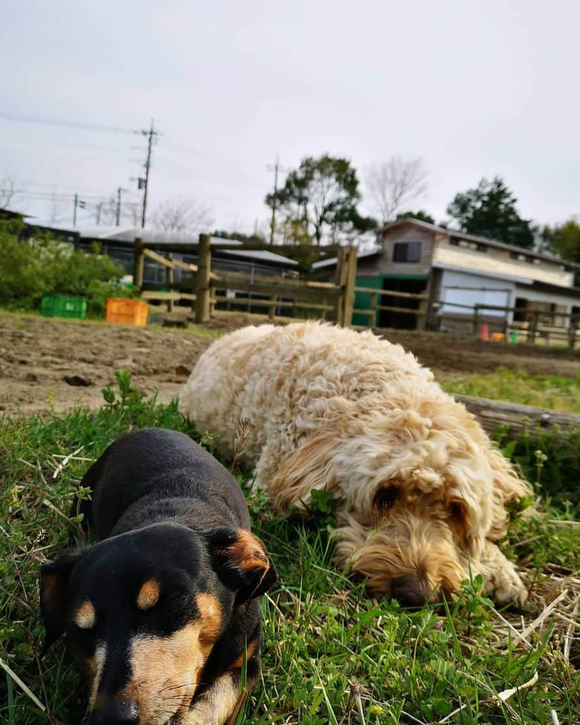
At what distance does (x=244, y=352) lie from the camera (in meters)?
5.17

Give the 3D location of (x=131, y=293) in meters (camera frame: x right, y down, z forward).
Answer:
(-4.69, -2.04, 17.65)

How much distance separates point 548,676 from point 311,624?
0.97 m

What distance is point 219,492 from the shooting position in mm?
2820

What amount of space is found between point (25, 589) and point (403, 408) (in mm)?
2422

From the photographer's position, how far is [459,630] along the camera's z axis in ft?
9.10

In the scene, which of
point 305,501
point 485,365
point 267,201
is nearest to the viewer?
point 305,501

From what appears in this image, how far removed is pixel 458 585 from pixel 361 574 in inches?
19.7

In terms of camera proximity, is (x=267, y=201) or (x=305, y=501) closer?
(x=305, y=501)

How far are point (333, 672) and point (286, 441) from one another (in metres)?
2.09

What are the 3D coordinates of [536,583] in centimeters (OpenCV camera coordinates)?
(138, 124, 336)

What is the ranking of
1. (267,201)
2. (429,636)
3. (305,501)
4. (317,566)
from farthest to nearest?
(267,201) > (305,501) > (317,566) > (429,636)

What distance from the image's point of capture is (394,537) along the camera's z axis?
3.28 m

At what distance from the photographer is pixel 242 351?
17.1 feet

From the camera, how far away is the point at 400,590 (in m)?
2.98

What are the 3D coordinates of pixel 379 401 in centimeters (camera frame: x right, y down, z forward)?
(59, 26, 396)

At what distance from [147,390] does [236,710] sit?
15.8ft

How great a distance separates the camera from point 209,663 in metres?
1.99

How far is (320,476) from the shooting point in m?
3.65

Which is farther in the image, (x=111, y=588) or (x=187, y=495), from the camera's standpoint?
(x=187, y=495)

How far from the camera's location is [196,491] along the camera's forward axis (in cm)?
271

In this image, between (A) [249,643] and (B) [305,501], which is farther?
(B) [305,501]

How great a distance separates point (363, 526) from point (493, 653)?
42.3 inches
